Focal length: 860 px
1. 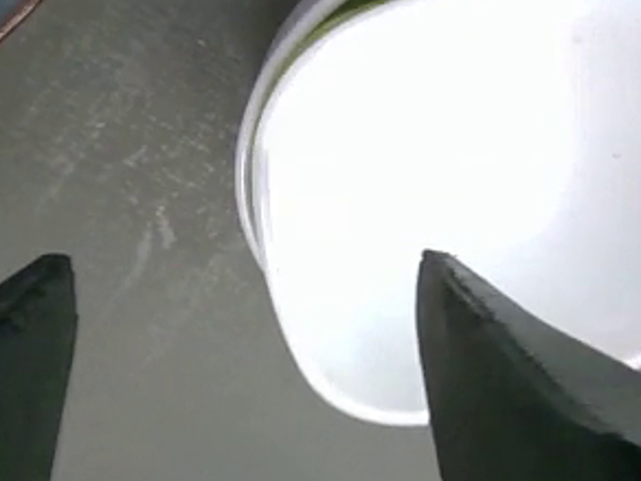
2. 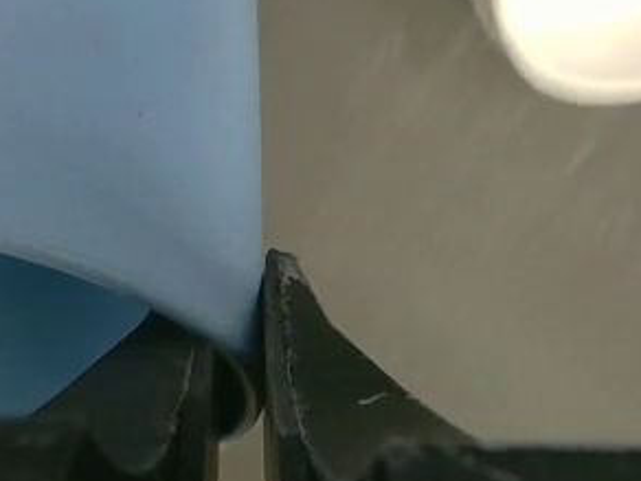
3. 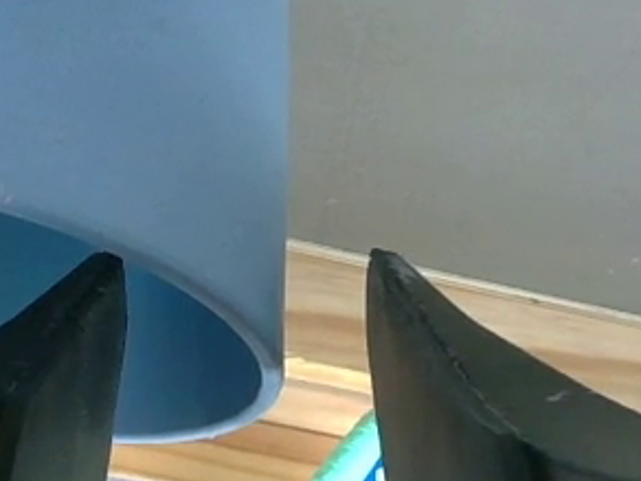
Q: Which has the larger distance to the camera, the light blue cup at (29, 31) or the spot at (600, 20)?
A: The spot at (600, 20) is the more distant one.
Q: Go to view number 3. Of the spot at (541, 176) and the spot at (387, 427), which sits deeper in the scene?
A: Farther: the spot at (541, 176)
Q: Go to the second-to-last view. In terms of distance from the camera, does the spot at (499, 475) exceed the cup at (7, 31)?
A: nope
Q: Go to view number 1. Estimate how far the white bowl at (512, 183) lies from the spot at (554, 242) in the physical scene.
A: I get 0.021 m.
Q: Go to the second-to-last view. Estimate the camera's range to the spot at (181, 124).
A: Looks like 0.115 m.
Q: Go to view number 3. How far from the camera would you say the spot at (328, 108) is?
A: It's 0.269 m away.
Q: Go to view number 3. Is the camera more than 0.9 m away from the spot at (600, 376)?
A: nope
